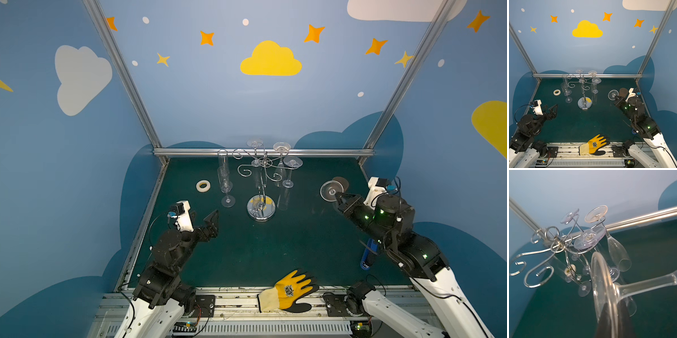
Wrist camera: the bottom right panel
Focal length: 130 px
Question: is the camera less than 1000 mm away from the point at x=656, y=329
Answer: Yep

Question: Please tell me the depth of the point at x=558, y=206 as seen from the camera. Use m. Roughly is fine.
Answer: 0.77 m, roughly.

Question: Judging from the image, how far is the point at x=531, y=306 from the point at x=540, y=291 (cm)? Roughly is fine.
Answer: Roughly 8 cm.

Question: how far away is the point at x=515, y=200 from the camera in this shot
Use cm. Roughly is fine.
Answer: Roughly 84 cm.

